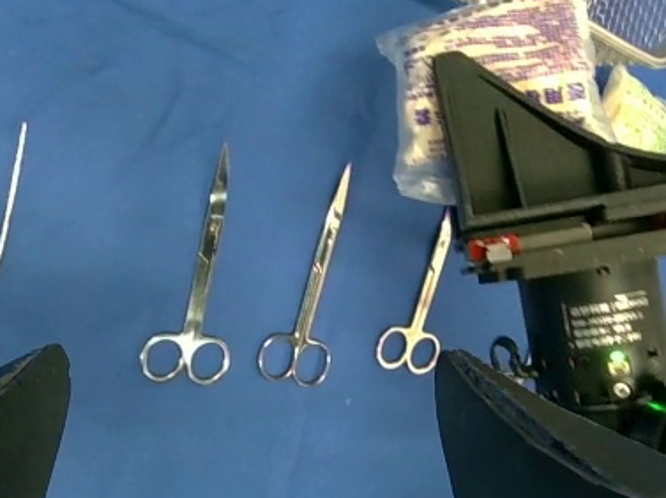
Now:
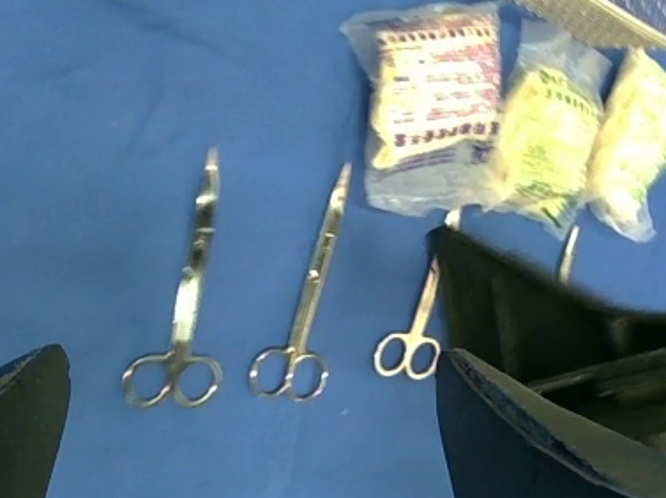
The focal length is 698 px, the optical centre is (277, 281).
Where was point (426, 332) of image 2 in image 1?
[426, 328]
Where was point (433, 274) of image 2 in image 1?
[432, 272]
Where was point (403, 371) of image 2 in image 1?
[404, 365]
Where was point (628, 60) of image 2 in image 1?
[612, 78]
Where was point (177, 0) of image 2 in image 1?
[195, 13]
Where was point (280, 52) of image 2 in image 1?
[286, 61]
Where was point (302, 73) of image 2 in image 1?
[307, 80]
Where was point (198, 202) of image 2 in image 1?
[212, 193]
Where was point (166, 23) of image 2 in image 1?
[186, 32]
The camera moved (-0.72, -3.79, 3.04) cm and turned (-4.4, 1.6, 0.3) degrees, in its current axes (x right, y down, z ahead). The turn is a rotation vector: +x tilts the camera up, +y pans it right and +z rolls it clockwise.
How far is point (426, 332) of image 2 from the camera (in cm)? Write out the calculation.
In image 1: (426, 328)
Lens distortion: small
With the camera's turn undone = (426, 328) rotated by (4.4, -1.6, -0.3) degrees = (406, 273)
Disparity in y = 273 - 332 = -59 px
Pixels from centre = 273 - 281 = -8 px
Depth = (focal length * move down - pixels from centre * move ahead) / disparity = (698 * (-3.79) - (-8) * 3.04) / (-59) = (-2645.42 - (-24.32)) / (-59) = -2621.1 / (-59) = 44.4 cm
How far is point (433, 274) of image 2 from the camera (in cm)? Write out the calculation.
In image 1: (432, 272)
Lens distortion: small
With the camera's turn undone = (432, 272) rotated by (4.4, -1.6, -0.3) degrees = (412, 218)
Disparity in y = 218 - 274 = -56 px
Pixels from centre = 218 - 281 = -63 px
Depth = (focal length * move down - pixels from centre * move ahead) / disparity = (698 * (-3.79) - (-63) * 3.04) / (-56) = (-2645.42 - (-191.52)) / (-56) = -2453.9 / (-56) = 43.8 cm
